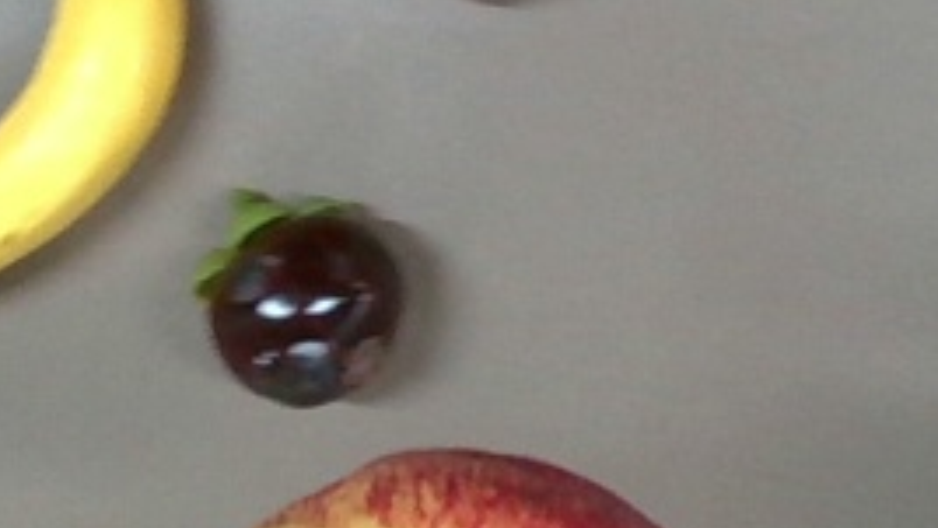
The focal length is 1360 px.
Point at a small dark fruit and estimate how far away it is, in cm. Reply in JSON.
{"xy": [302, 288], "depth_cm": 39.9}
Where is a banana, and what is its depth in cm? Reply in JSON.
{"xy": [92, 99], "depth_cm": 41.2}
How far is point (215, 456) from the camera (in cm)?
46.1
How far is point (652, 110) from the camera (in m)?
0.433
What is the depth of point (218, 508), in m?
0.464
